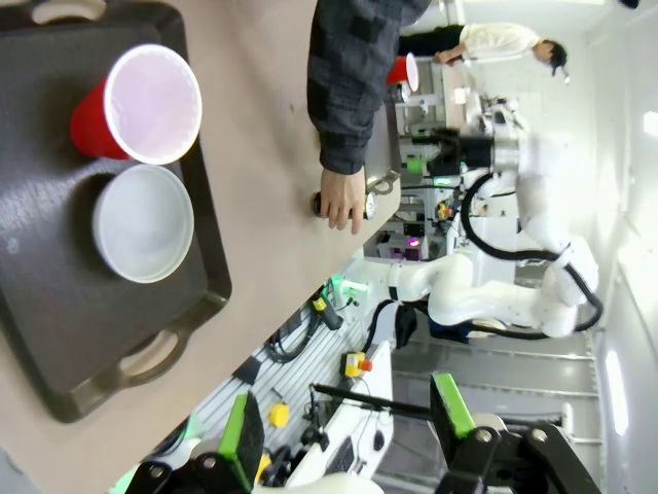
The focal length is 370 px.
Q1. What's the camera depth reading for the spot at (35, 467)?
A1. In this image, the depth of the spot at (35, 467) is roughly 26.7 centimetres.

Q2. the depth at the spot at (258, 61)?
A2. The depth at the spot at (258, 61) is 53.5 centimetres.

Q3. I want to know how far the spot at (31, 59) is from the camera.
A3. The spot at (31, 59) appears at a camera distance of 23.2 centimetres.

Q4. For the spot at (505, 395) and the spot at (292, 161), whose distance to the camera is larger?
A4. Depth comparison of the spot at (505, 395) and the spot at (292, 161): the farther is the spot at (505, 395).

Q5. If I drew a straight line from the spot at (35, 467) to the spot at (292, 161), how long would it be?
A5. The spot at (35, 467) and the spot at (292, 161) sit about 61.0 centimetres from each other.

